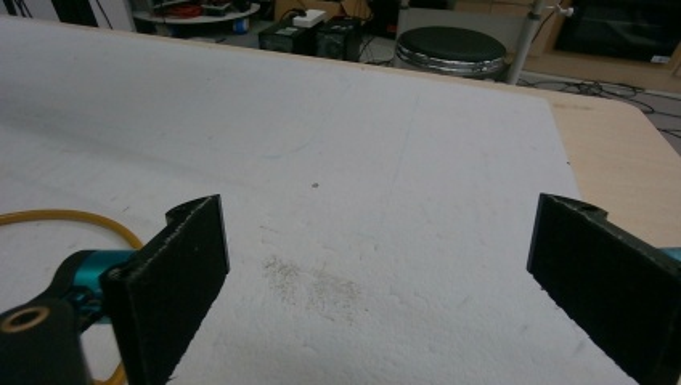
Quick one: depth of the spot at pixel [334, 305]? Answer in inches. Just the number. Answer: 6.3
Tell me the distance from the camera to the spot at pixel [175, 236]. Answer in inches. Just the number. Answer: 2.8
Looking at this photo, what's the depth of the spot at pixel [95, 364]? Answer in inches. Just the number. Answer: 4.9
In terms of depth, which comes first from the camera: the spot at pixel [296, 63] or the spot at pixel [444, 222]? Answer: spot at pixel [444, 222]
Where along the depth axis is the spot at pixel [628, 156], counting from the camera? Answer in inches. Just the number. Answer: 11.4
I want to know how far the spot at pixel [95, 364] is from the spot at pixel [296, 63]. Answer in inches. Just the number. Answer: 13.9
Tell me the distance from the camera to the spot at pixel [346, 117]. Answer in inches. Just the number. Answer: 11.8
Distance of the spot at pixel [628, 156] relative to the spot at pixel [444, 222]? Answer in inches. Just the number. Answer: 8.2
